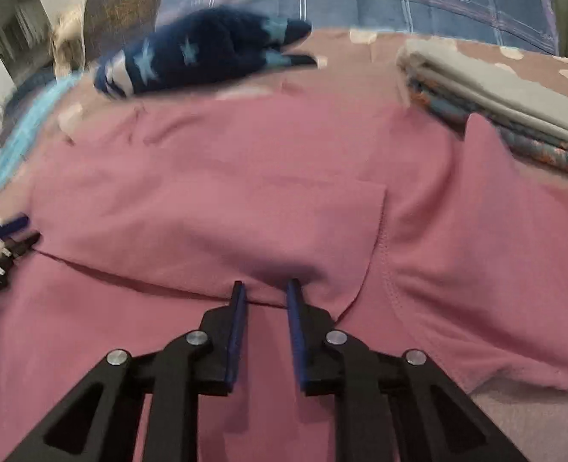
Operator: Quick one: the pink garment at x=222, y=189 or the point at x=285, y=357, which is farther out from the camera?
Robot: The pink garment at x=222, y=189
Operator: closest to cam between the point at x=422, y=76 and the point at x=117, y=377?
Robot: The point at x=117, y=377
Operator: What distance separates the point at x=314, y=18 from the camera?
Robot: 21.5 inches
